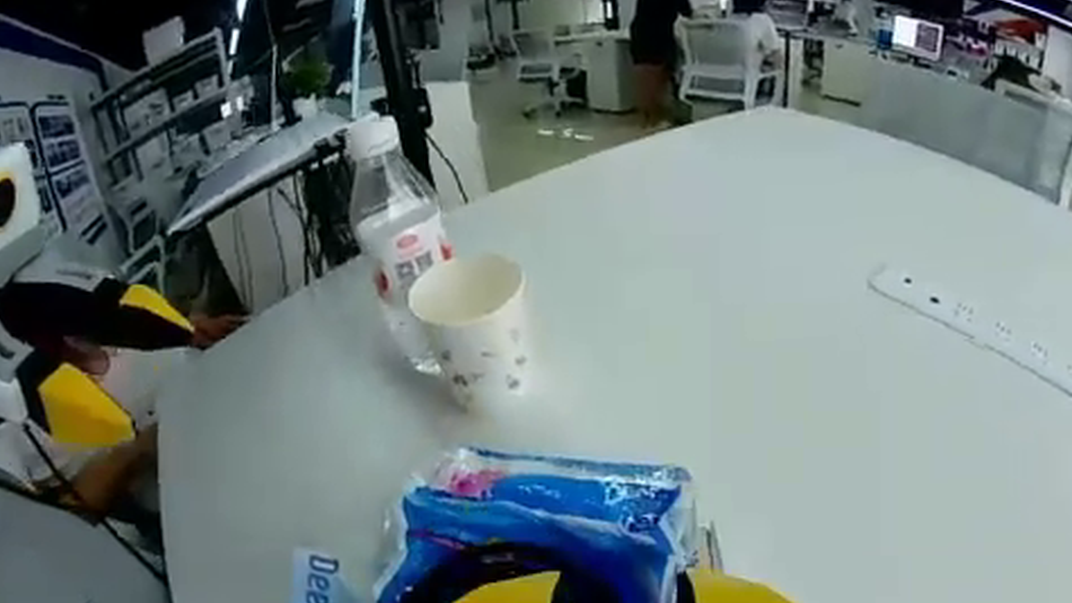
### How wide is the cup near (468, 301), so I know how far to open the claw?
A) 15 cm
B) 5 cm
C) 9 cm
B) 5 cm

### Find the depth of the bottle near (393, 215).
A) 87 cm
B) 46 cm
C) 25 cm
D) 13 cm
C) 25 cm

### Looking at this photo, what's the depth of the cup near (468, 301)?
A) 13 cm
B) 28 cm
B) 28 cm

